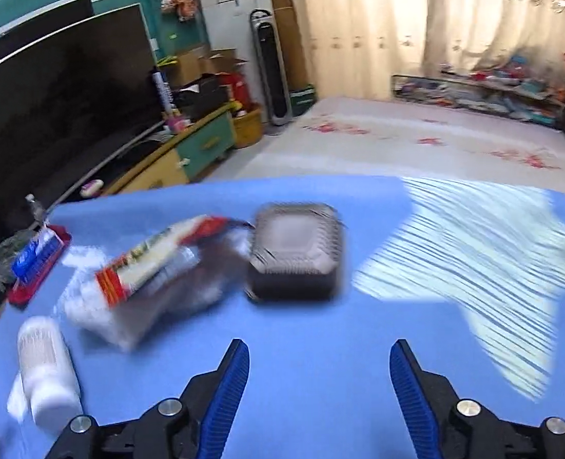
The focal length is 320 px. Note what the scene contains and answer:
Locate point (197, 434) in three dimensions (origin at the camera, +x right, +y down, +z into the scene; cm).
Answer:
(-2.3, 4.9, 6.4)

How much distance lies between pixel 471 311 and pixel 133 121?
196.5 centimetres

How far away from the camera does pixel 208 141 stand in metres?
1.86

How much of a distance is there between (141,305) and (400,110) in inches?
81.15

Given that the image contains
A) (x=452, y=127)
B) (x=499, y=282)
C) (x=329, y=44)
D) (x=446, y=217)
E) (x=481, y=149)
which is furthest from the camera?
(x=329, y=44)

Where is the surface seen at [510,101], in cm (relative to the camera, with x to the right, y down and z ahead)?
(148.7, -93.9, 160.2)

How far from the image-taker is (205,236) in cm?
21.9

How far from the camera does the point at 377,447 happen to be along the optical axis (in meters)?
0.13

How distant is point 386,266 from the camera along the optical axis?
0.698 feet

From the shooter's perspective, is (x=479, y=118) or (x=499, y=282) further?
(x=479, y=118)

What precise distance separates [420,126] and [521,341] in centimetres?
174.6

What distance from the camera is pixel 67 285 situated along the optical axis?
286mm

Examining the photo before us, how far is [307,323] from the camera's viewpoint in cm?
19.6

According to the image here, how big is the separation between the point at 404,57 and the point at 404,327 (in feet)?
8.50

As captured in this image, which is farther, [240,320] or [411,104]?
[411,104]

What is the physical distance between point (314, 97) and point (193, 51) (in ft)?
3.65

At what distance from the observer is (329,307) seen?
0.20 metres

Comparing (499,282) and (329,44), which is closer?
(499,282)

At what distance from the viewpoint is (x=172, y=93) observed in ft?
5.79

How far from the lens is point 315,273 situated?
0.647 ft

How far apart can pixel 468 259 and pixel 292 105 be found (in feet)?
7.72

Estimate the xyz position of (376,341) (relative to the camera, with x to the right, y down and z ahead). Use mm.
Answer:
(56, 67, 175)

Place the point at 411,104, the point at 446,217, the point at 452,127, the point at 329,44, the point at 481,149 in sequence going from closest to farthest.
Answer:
the point at 446,217 < the point at 481,149 < the point at 452,127 < the point at 411,104 < the point at 329,44
